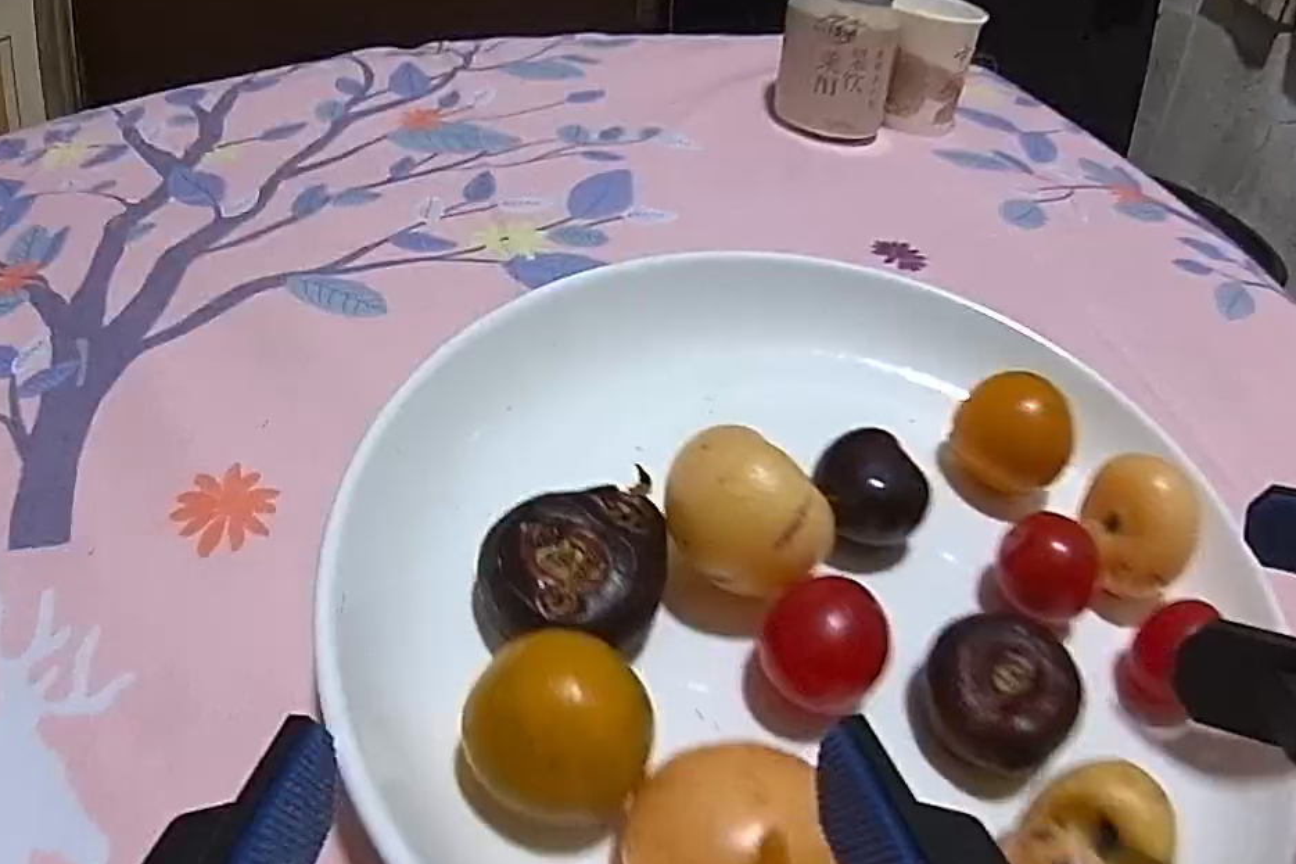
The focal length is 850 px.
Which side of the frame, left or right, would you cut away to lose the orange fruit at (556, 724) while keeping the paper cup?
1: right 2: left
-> 2
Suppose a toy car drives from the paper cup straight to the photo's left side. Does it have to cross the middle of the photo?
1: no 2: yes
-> 2
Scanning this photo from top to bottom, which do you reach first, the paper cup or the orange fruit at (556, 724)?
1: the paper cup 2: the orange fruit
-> 1
